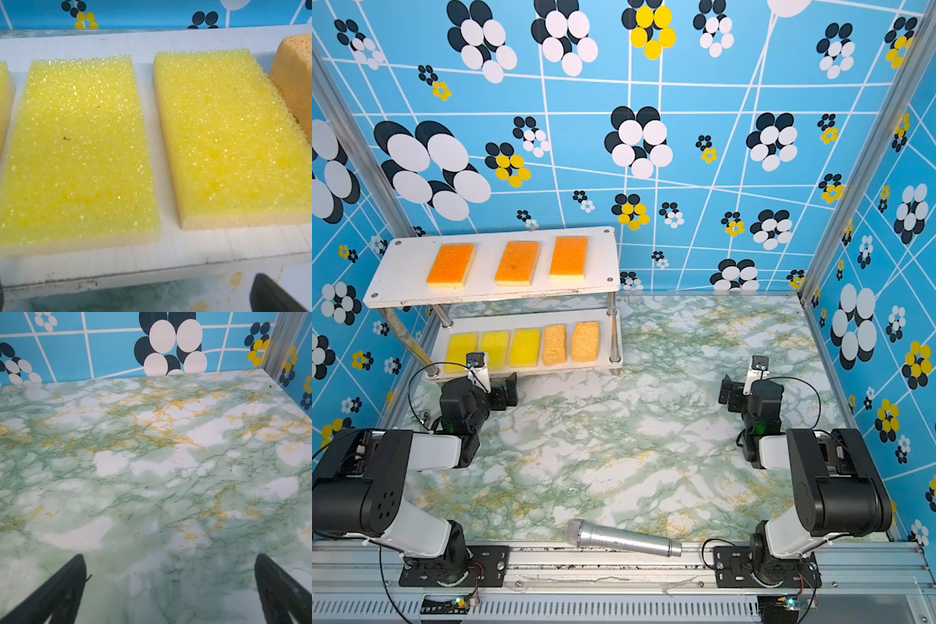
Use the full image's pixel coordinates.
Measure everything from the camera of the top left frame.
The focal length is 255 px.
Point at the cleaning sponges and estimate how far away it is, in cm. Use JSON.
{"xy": [75, 150], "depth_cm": 12.2}
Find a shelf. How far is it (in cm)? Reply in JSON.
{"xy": [99, 264], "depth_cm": 11.0}
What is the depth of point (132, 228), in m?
0.10
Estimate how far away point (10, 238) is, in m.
0.10
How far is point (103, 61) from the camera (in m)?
0.17
